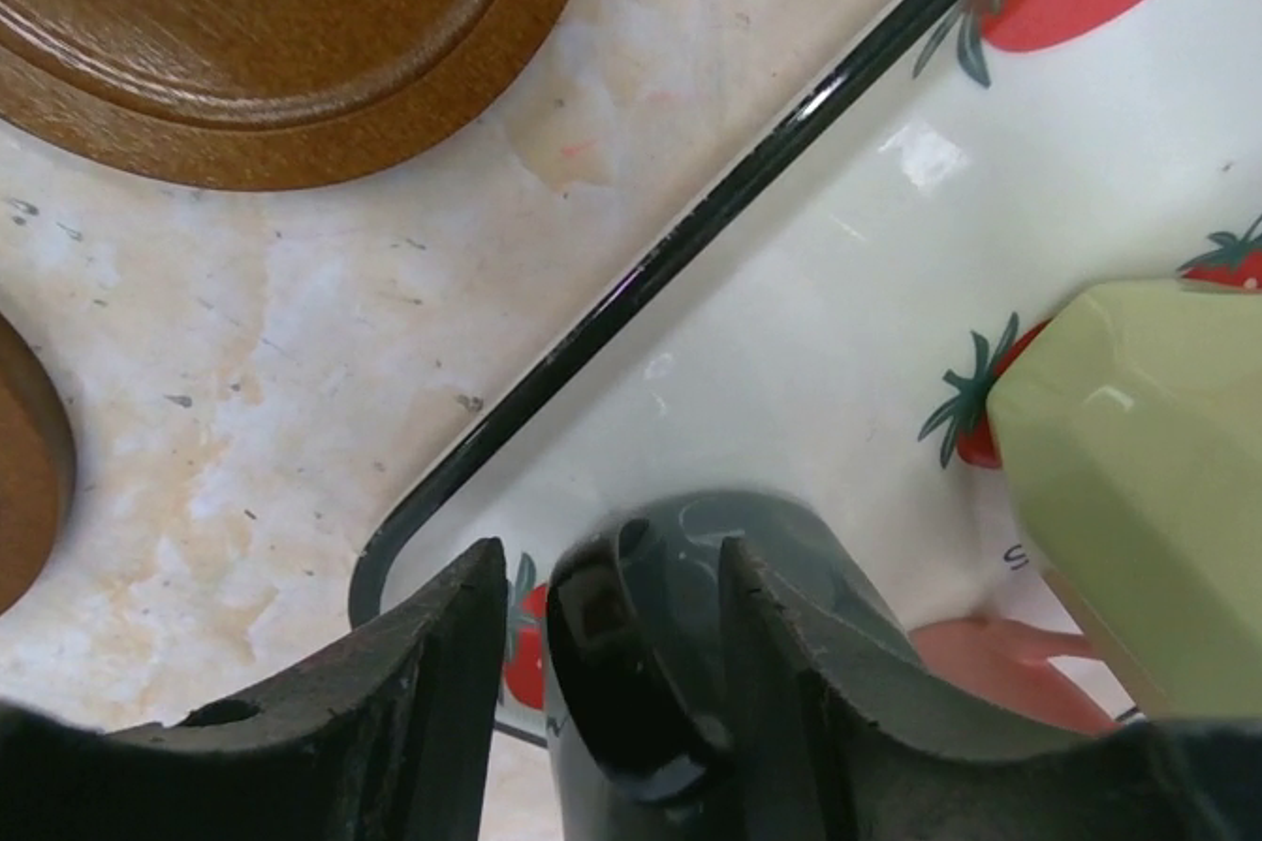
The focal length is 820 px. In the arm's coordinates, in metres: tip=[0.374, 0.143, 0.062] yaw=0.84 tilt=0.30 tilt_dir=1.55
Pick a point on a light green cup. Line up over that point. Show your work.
Light green cup: pixel (1225, 493)
Where the gripper would land: (573, 425)
Offset right in the picture: about 0.098 m
Offset up in the picture: about 0.021 m (measured in the arm's xy plane; from this camera angle, the point appears below the landing spot)
Picture right, in the arm's axes = (cos(yaw), sin(yaw)) = (cos(0.84), sin(0.84)) = (0.667, 0.745)
Picture up, in the arm's axes = (-sin(yaw), cos(yaw)) = (-0.745, 0.667)
Move = offset right * picture right + offset up * picture up = 0.098 * (0.667, 0.745) + 0.021 * (-0.745, 0.667) = (0.050, 0.087) m
Target = tip + move = (0.374, 0.143) + (0.050, 0.087) = (0.424, 0.230) m
Length of the move = sqrt(0.050^2 + 0.087^2) = 0.100 m
Lined up already (within 0.02 m)? 0.100 >= 0.02, so no
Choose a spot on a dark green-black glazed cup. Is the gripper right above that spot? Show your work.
Dark green-black glazed cup: pixel (642, 680)
Where the gripper would land: (573, 425)
Offset right in the picture: about 0.002 m
Offset up in the picture: about -0.016 m
Picture right, in the arm's axes = (cos(yaw), sin(yaw)) = (cos(0.84), sin(0.84)) = (0.667, 0.745)
Picture up, in the arm's axes = (-sin(yaw), cos(yaw)) = (-0.745, 0.667)
Move = offset right * picture right + offset up * picture up = 0.002 * (0.667, 0.745) + (-0.016) * (-0.745, 0.667) = (0.013, -0.009) m
Target = tip + move = (0.374, 0.143) + (0.013, -0.009) = (0.387, 0.134) m
Length of the move = sqrt(0.013^2 + (-0.009)^2) = 0.016 m
Lined up (within 0.02 m)? 0.016 < 0.02, so yes
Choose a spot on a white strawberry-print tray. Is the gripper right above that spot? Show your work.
White strawberry-print tray: pixel (642, 286)
Where the gripper would land: (573, 425)
Offset right in the picture: about 0.012 m
Offset up in the picture: about 0.039 m
Picture right, in the arm's axes = (cos(yaw), sin(yaw)) = (cos(0.84), sin(0.84)) = (0.667, 0.745)
Picture up, in the arm's axes = (-sin(yaw), cos(yaw)) = (-0.745, 0.667)
Move = offset right * picture right + offset up * picture up = 0.012 * (0.667, 0.745) + 0.039 * (-0.745, 0.667) = (-0.021, 0.035) m
Target = tip + move = (0.374, 0.143) + (-0.021, 0.035) = (0.353, 0.178) m
Length of the move = sqrt((-0.021)^2 + 0.035^2) = 0.041 m
Lined up (within 0.02 m)? 0.041 >= 0.02, so no
